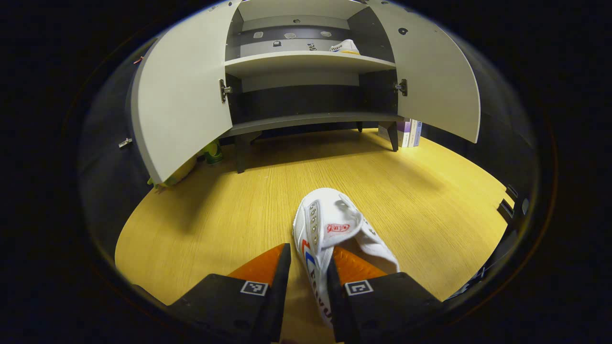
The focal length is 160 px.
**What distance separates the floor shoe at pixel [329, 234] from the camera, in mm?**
153 millimeters.

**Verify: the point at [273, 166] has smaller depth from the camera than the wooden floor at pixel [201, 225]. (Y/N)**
N.

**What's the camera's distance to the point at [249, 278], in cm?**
7.6 centimeters.

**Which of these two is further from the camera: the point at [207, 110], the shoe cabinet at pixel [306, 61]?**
The shoe cabinet at pixel [306, 61].

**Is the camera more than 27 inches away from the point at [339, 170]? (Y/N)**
N.

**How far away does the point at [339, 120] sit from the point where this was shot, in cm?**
34.1 centimeters.

